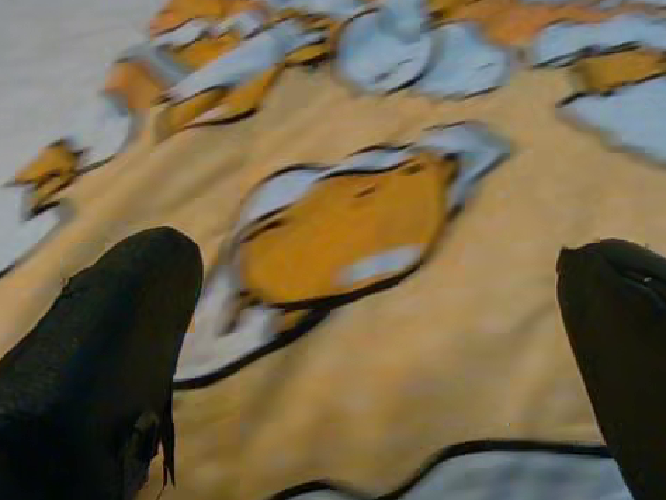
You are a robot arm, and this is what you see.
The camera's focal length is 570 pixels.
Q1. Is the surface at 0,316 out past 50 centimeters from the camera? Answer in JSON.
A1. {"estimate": false}

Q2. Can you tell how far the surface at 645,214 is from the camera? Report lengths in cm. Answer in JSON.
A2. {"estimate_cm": 34}

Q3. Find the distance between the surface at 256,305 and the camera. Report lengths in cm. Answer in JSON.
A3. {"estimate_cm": 32}

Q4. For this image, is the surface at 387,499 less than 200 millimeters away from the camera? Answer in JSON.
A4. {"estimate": false}

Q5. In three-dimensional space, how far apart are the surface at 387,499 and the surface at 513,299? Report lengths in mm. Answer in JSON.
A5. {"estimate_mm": 116}

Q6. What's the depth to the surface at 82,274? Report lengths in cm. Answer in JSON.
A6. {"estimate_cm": 8}

